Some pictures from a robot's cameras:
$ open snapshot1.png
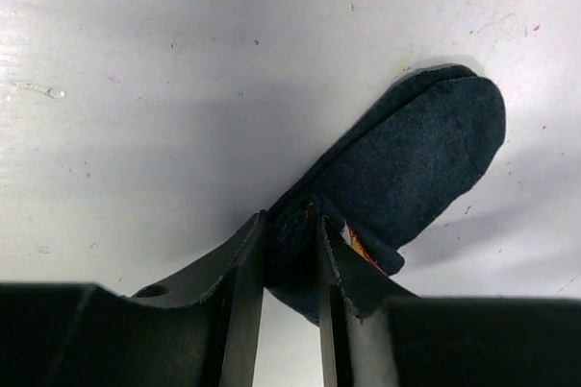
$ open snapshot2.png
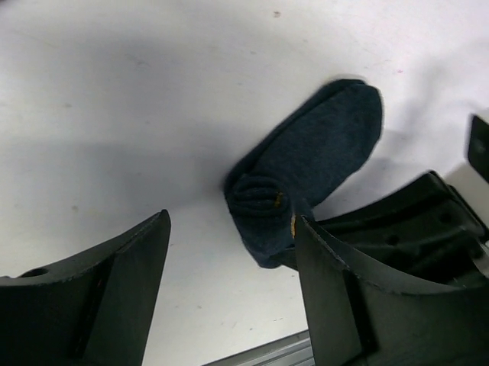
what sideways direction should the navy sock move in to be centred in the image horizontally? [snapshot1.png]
left

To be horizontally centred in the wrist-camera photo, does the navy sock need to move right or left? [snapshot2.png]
left

